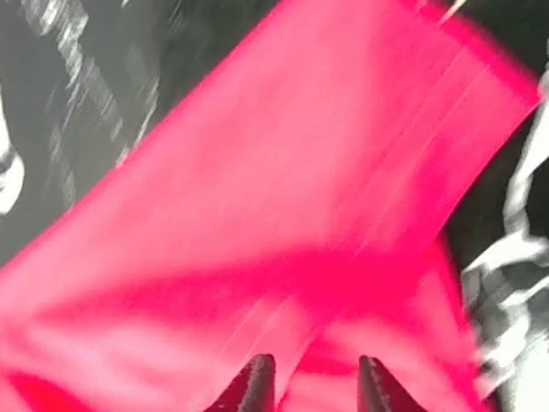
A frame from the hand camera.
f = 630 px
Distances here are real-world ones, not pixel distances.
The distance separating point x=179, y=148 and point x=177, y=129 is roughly 0.006 m.
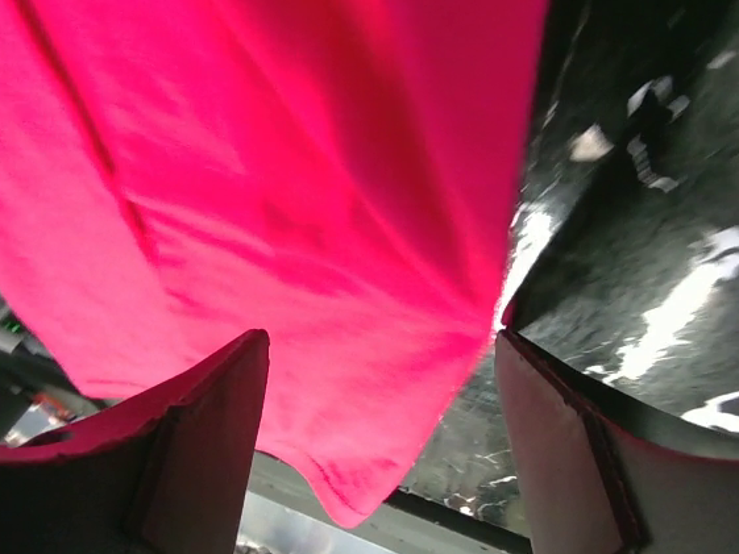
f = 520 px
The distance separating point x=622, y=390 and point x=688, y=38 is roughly 0.105 m.
